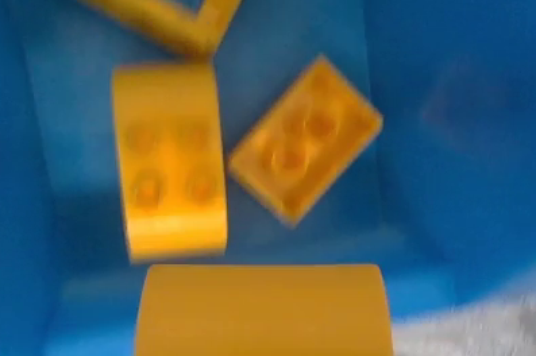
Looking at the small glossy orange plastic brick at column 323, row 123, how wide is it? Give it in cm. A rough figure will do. Approximately 3cm.
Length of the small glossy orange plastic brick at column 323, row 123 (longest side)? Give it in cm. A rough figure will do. Approximately 5cm.
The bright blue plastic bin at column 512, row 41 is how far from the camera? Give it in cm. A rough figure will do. It's about 13cm away.
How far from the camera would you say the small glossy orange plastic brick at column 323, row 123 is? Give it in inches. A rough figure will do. Approximately 7in.
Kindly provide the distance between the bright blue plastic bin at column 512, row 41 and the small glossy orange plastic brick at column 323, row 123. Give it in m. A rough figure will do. roughly 0.07m
